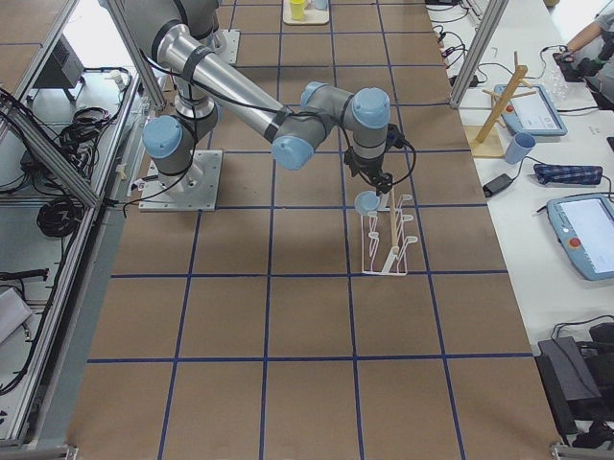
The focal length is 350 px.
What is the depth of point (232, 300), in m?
1.03
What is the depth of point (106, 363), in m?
0.94
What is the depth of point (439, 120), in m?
1.37
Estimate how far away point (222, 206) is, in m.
1.18
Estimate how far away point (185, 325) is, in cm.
98.8
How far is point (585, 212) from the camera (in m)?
1.22
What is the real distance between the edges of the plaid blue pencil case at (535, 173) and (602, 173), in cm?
23.9
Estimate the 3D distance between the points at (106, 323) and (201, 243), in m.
0.34
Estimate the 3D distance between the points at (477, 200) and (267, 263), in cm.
72.6
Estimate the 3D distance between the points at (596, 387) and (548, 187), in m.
0.71
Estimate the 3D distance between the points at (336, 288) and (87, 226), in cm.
155.3
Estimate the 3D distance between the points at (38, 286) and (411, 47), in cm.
210.2
